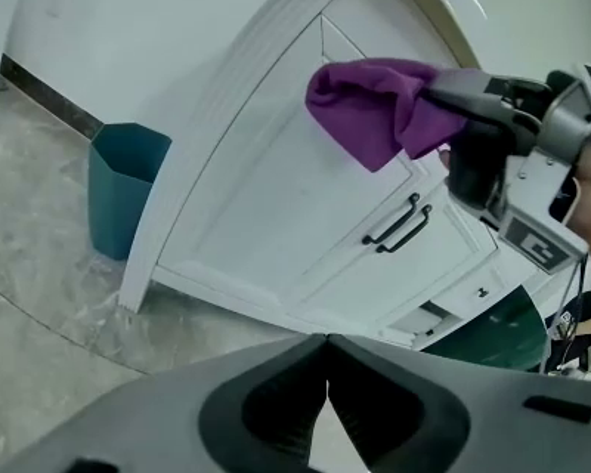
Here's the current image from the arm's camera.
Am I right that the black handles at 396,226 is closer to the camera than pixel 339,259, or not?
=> yes
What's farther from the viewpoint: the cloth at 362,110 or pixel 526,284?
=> My answer is pixel 526,284.
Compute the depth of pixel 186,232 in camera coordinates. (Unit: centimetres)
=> Around 33.6 cm.
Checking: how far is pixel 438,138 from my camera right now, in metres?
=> Maybe 0.154 m.
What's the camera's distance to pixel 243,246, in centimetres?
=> Looks like 36.3 cm.
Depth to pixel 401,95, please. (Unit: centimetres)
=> It's roughly 15.3 cm from the lens.
